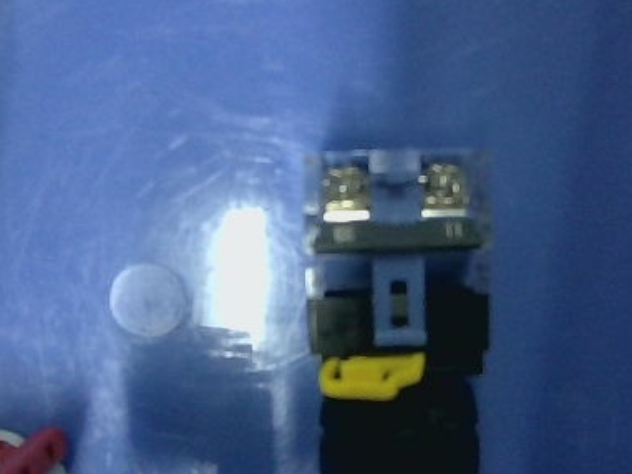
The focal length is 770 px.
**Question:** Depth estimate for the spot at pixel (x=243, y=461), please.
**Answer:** 16.1 centimeters.

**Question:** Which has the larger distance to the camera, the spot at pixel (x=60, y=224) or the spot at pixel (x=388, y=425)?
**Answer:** The spot at pixel (x=60, y=224).

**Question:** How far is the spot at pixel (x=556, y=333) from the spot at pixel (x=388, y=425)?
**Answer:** 4.7 centimeters.

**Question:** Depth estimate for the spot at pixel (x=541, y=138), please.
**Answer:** 15.1 centimeters.

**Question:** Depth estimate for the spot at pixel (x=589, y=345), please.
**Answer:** 15.5 centimeters.

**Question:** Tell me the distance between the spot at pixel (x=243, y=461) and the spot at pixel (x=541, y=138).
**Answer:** 9.0 centimeters.

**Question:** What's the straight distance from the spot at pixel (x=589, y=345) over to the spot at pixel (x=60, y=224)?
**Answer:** 11.0 centimeters.

